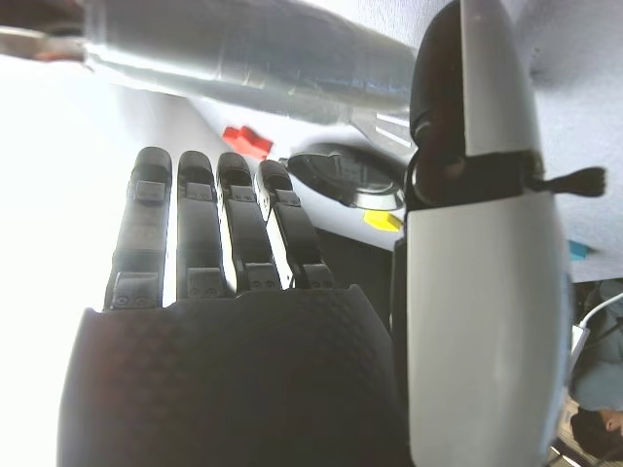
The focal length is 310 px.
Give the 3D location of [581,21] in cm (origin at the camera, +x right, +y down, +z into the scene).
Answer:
(12.7, -10.9, 13.5)

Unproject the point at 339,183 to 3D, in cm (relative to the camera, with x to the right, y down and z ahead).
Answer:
(3.6, -9.2, 42.7)

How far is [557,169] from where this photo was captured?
24.8cm

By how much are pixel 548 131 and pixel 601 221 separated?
0.161 meters

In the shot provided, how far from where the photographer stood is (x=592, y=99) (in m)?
0.173

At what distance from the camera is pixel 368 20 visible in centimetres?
18.1

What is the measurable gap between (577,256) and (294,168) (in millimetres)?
378

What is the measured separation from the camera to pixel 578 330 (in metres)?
0.378

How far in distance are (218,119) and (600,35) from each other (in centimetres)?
38.9

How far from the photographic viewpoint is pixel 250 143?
1.315ft

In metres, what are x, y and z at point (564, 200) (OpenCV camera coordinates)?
(0.243, -0.048, 0.289)

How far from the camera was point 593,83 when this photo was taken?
0.162 m

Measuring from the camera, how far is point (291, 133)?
1.205 ft

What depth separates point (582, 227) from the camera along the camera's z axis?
0.324 m

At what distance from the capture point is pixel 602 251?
36.0 cm
